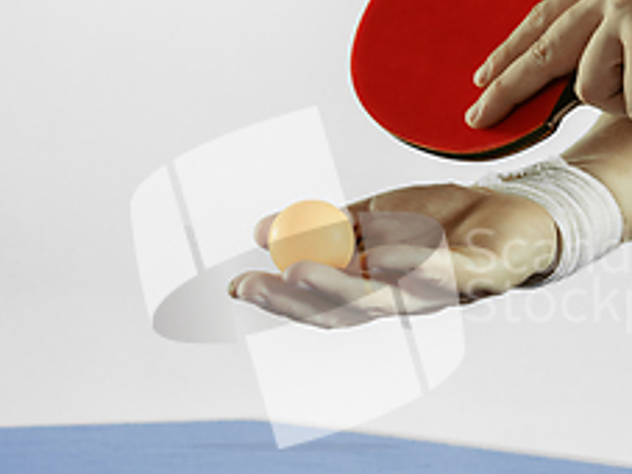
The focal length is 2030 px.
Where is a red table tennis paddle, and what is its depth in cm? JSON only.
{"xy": [480, 18], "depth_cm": 104.4}
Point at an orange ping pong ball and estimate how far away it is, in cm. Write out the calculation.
Location: (310, 235)
Edge pixels: (268, 238), (352, 232)
Apparent size = √((352 − 268)² + (238 − 232)²) = 84 px
Real size ≈ 4.2 cm
Depth = focal length × real size / apparent size = 2030 × 4.2 / 84 = 101.5 cm
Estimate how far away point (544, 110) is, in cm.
95.1
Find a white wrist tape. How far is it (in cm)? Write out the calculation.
Location: (566, 210)
Edge pixels: (524, 168), (608, 252)
Apparent size = √((608 − 524)² + (252 − 168)²) = 119 px
Real size ≈ 5.9 cm
Depth = focal length × real size / apparent size = 2030 × 5.9 / 119 = 100.6 cm
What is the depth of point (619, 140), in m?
1.072
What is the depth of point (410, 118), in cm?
101.2
